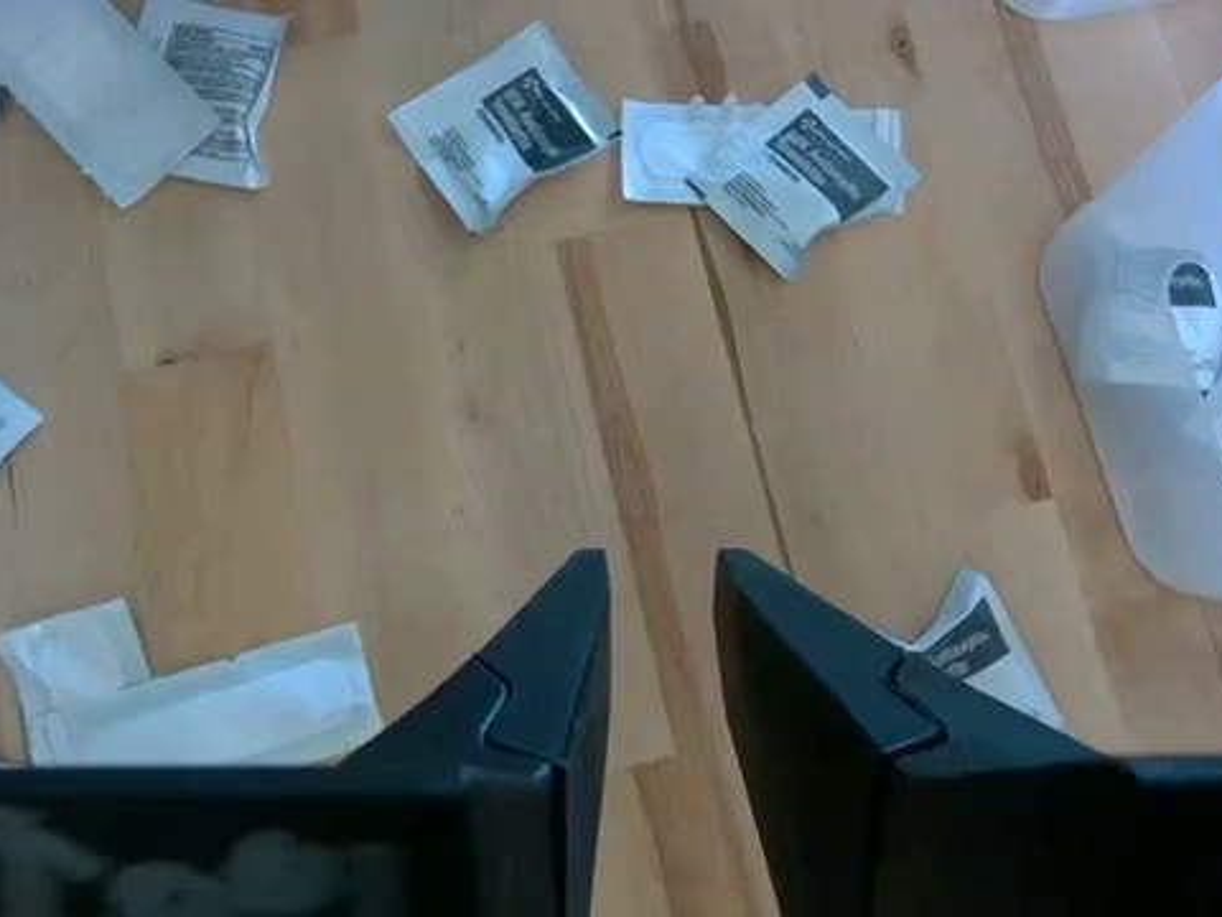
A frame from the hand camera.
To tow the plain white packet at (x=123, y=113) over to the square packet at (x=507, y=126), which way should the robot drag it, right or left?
Right.

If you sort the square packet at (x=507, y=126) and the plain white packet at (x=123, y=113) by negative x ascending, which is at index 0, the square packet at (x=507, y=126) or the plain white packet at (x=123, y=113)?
The square packet.

